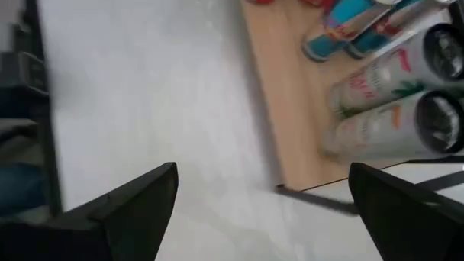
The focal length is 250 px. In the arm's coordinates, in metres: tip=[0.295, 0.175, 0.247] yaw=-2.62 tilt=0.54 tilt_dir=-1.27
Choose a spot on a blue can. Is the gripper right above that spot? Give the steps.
Blue can: at (356, 11)
Going straight down, the gripper lands at: (226, 176)
Error right in the image ≈ 0.122 m
Error up in the image ≈ 0.169 m
Image right, in the arm's axes = (cos(yaw), sin(yaw)) = (cos(-2.62), sin(-2.62)) = (-0.867, -0.498)
Image up, in the arm's axes = (-sin(yaw), cos(yaw)) = (0.498, -0.867)
Move = error right * image right + error up * image up = 0.122 * (-0.867, -0.498) + 0.169 * (0.498, -0.867) = (-0.022, -0.207) m
New position = tip + move = (0.295, 0.175) + (-0.022, -0.207) = (0.273, -0.032) m
Length of the move = sqrt((-0.022)^2 + (-0.207)^2) = 0.208 m
Lined up (within 0.02 m)? 0.208 >= 0.02, so no
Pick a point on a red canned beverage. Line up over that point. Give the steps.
Red canned beverage: at (430, 62)
Going straight down, the gripper lands at: (226, 176)
Error right in the image ≈ 0.156 m
Error up in the image ≈ 0.094 m
Image right, in the arm's axes = (cos(yaw), sin(yaw)) = (cos(-2.62), sin(-2.62)) = (-0.867, -0.498)
Image up, in the arm's axes = (-sin(yaw), cos(yaw)) = (0.498, -0.867)
Move = error right * image right + error up * image up = 0.156 * (-0.867, -0.498) + 0.094 * (0.498, -0.867) = (-0.088, -0.159) m
New position = tip + move = (0.295, 0.175) + (-0.088, -0.159) = (0.207, 0.016) m
Length of the move = sqrt((-0.088)^2 + (-0.159)^2) = 0.182 m
Lined up before moving (within 0.02 m)? 0.182 >= 0.02, so no
